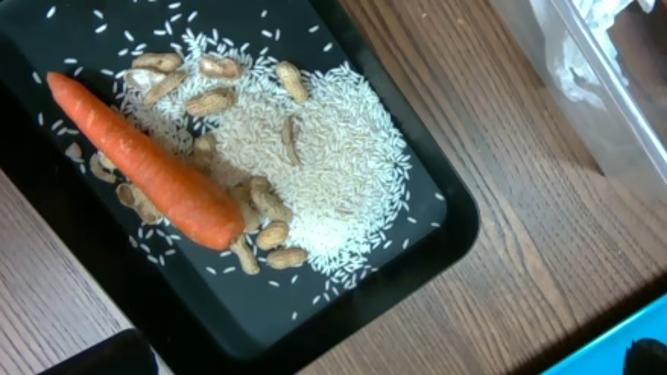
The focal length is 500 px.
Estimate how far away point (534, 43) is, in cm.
28.8
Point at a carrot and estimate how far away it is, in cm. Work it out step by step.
Position in the image: (201, 210)
Edges: (47, 82), (234, 237)
Apparent span = sqrt((234 - 47)^2 + (237 - 82)^2) = 243 px
Actual span: about 13.3 cm
Depth = focal length * actual span / apparent span = 500 * 13.3 / 243 = 27.4 cm
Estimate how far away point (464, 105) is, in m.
0.30
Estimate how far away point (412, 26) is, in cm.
29.0
